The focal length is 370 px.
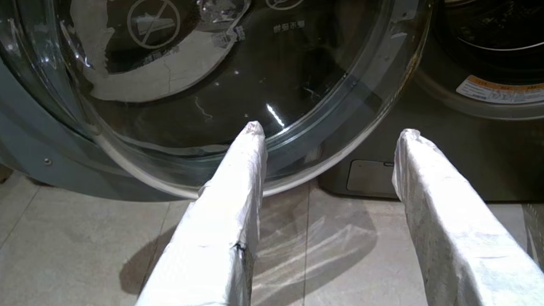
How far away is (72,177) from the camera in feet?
1.36

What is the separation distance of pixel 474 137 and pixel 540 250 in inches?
13.05

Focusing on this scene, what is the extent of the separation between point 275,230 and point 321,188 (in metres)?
0.17

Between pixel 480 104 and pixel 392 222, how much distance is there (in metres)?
0.33

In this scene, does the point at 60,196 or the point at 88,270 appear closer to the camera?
the point at 88,270

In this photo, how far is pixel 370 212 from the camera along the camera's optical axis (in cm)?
87.5

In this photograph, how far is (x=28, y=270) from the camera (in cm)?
80.0

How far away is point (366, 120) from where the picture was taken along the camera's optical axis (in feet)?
1.37

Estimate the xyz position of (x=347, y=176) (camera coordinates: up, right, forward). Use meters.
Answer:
(-0.054, 0.173, 0.836)

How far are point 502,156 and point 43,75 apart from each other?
2.616ft

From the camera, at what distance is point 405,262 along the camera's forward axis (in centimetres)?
78.6

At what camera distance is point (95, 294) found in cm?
76.2

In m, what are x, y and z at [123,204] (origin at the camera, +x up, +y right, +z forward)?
(-0.123, -0.352, 0.906)

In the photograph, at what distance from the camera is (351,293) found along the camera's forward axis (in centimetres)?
74.4

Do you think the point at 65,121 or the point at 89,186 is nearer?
the point at 65,121

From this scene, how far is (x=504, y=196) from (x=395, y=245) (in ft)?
0.98

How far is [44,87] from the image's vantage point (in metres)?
0.33

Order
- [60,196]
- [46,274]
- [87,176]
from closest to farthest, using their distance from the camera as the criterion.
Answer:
1. [87,176]
2. [46,274]
3. [60,196]

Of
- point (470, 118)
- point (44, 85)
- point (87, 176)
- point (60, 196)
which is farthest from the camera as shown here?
point (60, 196)

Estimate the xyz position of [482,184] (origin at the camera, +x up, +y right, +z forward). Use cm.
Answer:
(-7.1, 48.2, 81.3)

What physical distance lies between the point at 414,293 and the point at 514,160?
35.3 centimetres

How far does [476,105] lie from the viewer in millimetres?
668
